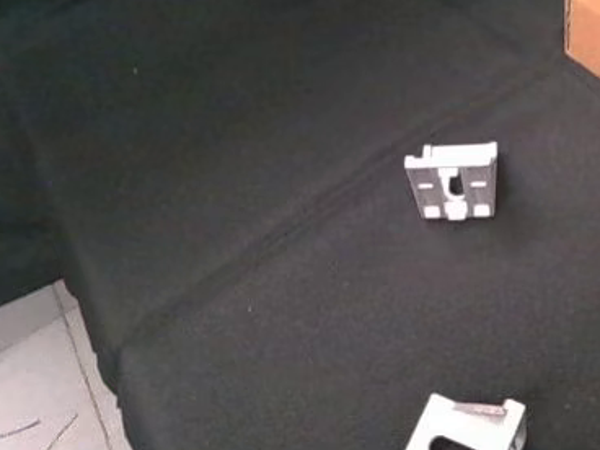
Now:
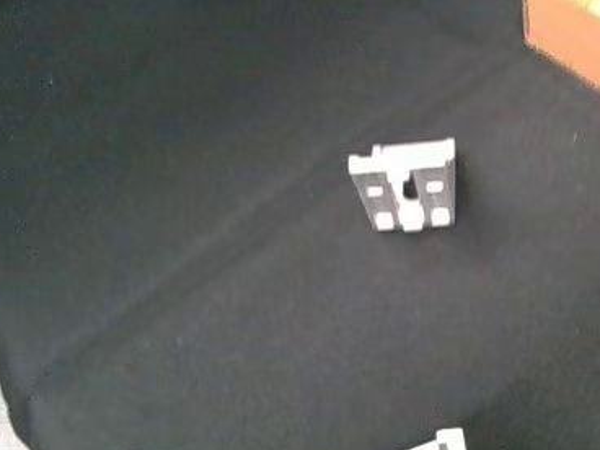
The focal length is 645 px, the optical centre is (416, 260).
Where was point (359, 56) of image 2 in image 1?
[413, 60]
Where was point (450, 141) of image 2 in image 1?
[494, 143]
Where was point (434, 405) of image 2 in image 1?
[469, 374]
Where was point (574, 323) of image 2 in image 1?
[595, 309]
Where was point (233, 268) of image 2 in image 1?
[297, 246]
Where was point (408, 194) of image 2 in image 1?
[454, 189]
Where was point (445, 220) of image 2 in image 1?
[486, 213]
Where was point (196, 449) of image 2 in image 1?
[263, 400]
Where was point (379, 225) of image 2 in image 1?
[426, 214]
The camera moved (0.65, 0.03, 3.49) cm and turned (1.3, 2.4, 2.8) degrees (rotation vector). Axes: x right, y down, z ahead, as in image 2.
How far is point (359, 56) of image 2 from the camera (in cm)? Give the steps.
Same point in image 1: (413, 60)
Lens distortion: small
Without the rotation = (413, 60) rotated by (-1.3, -2.4, -2.8) degrees = (377, 77)
Disparity in y = 77 - 56 = 21 px
Pixels from centre = 77 - 260 = -183 px
Depth = (focal length * move down - pixels from centre * move ahead) / disparity = (645 * 0.03 - (-183) * 3.49) / 21 = (19.35 - (-638.67)) / 21 = 658.02 / 21 = 31.3 cm
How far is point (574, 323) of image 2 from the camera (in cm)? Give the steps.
Same point in image 1: (595, 309)
Lens distortion: small
Without the rotation = (595, 309) rotated by (-1.3, -2.4, -2.8) degrees = (569, 315)
Disparity in y = 315 - 323 = -8 px, too small to triangulate
Depth: about 23.1 cm
